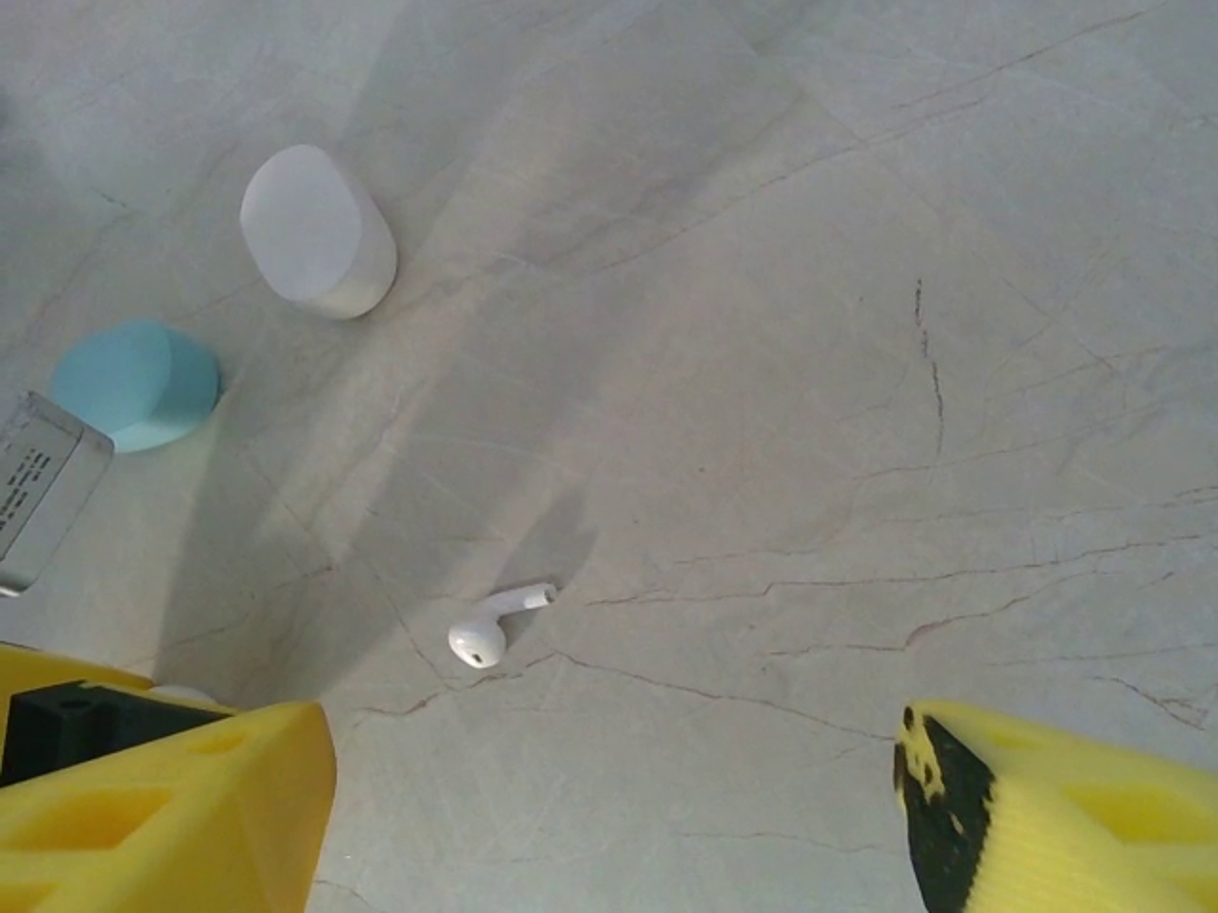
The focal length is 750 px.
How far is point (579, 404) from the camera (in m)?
0.22
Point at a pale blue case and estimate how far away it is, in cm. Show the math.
Position in the image: (136, 381)
Edges: (83, 338), (199, 426)
Apparent span = sqrt((199 - 83)**2 + (426 - 338)**2) = 146 px
True span ~ 5.1 cm
Depth = focal length * true span / apparent span = 750 * 5.1 / 146 = 26.2 cm
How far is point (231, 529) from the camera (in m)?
0.26
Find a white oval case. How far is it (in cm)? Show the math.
Position in the image: (318, 233)
Edges: (262, 164), (371, 309)
Apparent span = sqrt((371 - 262)**2 + (309 - 164)**2) = 181 px
True span ~ 6.1 cm
Depth = focal length * true span / apparent span = 750 * 6.1 / 181 = 25.3 cm
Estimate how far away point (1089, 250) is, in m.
0.18
